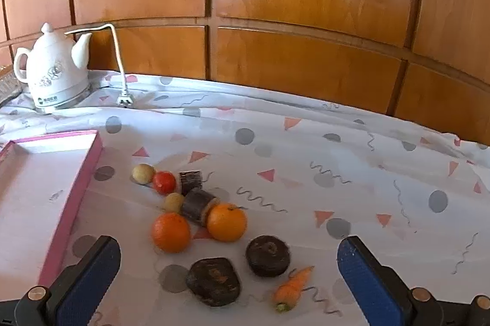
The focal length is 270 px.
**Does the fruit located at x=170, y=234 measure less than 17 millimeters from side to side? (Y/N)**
N

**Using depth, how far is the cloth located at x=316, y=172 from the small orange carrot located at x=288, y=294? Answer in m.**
0.203

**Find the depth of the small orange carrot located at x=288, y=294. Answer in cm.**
19.8

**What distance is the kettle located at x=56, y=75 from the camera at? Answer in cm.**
45.5

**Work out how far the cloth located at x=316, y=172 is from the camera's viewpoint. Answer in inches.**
14.2

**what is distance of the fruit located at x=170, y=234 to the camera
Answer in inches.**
9.2

